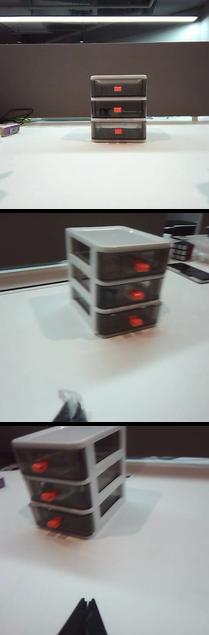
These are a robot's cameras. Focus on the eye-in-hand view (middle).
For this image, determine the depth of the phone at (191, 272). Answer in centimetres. About 69.4 cm
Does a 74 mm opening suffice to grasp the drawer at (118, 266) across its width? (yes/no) Yes
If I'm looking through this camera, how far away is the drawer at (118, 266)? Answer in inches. About 12.9 in
